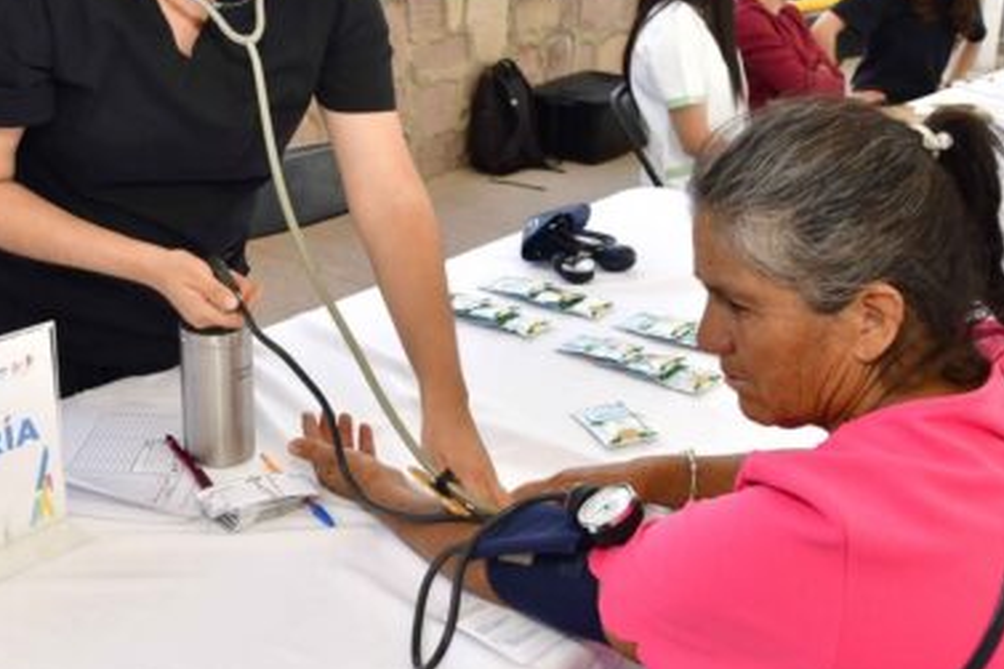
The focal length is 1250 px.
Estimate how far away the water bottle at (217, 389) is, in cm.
114.9
